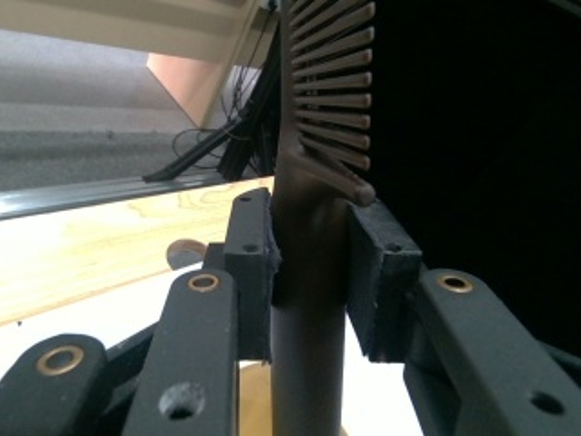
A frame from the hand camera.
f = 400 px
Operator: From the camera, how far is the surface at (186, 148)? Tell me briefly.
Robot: Looks like 172.0 centimeters.
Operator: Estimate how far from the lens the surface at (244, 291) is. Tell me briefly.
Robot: The camera is 8.1 centimeters from the surface at (244, 291).
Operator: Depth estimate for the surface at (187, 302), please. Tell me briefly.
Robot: It's roughly 6.8 centimeters from the lens.
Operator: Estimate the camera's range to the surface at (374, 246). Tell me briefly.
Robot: Around 8.1 centimeters.
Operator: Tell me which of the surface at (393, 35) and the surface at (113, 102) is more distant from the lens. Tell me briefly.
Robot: That would be the surface at (113, 102).
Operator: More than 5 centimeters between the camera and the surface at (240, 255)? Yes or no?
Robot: Yes.
